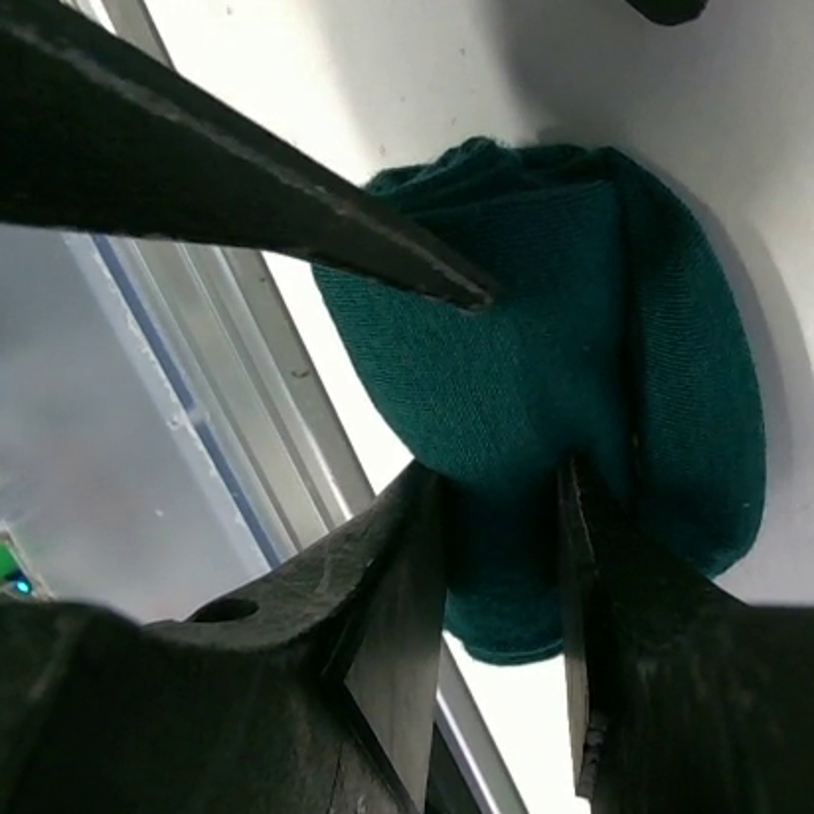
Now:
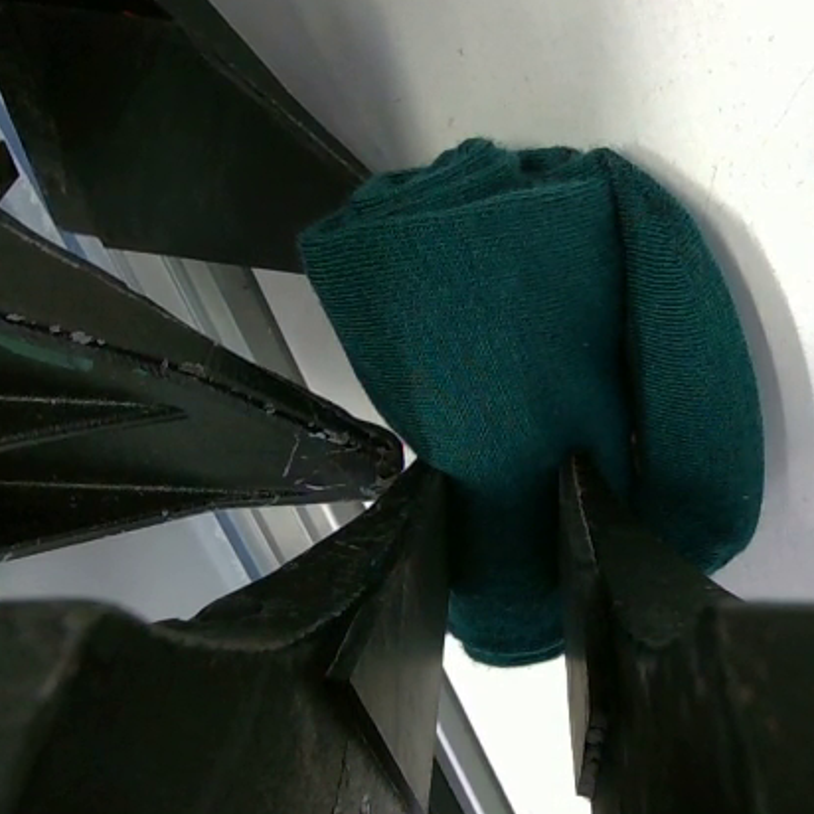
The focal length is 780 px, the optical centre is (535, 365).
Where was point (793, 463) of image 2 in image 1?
[793, 470]
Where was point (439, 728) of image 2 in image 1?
[449, 716]
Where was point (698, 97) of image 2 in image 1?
[698, 100]
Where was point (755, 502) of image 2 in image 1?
[757, 509]
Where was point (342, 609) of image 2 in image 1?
on the gripper
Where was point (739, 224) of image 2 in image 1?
[739, 228]
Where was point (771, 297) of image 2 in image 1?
[771, 303]
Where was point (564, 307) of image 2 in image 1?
[558, 310]
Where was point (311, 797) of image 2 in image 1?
on the gripper
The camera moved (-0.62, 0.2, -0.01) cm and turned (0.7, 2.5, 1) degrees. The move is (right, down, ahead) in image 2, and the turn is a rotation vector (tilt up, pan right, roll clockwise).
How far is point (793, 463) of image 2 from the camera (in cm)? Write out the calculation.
In image 1: (793, 470)
Lens distortion: small
Without the rotation = (793, 470) rotated by (-0.7, -2.5, -1) degrees = (758, 474)
Parallax in x = 758 - 793 = -35 px
Pixels from centre = 758 - 535 = 223 px
Depth = (focal length * move right - pixels from centre * move ahead) / parallax = (780 * (-0.62) - 223 * (-0.01)) / (-35) = (-483.6 - (-2.23)) / (-35) = -481.37 / (-35) = 13.8 cm
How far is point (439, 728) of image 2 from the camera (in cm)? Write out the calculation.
In image 1: (449, 716)
Lens distortion: small
Without the rotation = (449, 716) rotated by (-0.7, -2.5, -1) degrees = (420, 731)
Parallax in x = 420 - 439 = -19 px
Pixels from centre = 420 - 535 = -115 px
Depth = (focal length * move right - pixels from centre * move ahead) / parallax = (780 * (-0.62) - (-115) * (-0.01)) / (-19) = (-483.6 - 1.15) / (-19) = -484.75 / (-19) = 25.5 cm
